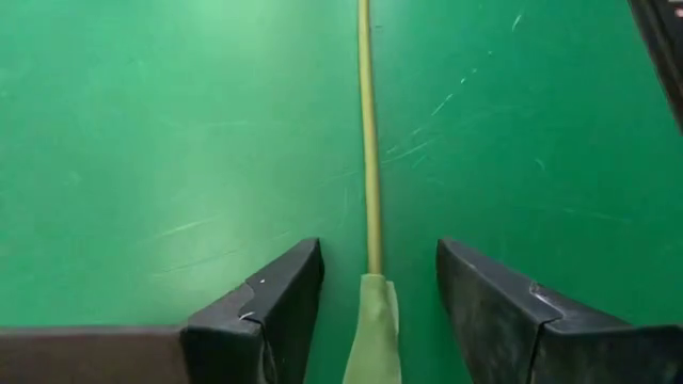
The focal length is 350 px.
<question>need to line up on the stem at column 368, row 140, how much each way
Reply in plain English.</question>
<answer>I'd say 0.1 in to the left and 1.3 in up.</answer>
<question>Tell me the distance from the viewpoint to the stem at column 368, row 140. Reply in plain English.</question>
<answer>Looks like 4.5 in.</answer>
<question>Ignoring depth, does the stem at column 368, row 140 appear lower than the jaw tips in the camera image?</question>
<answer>No.</answer>
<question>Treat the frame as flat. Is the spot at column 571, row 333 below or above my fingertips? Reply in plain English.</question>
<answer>In the frame, the spot at column 571, row 333 is below the fingertips.</answer>
